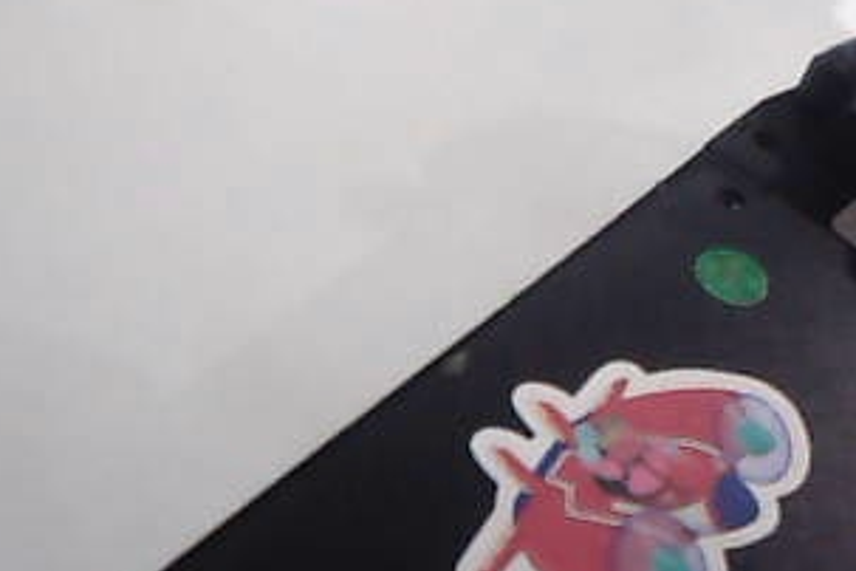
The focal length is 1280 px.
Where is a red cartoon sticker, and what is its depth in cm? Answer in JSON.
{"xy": [634, 498], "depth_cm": 14.9}
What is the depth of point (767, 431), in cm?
15.8
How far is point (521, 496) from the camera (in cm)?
14.6
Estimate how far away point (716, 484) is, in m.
0.152
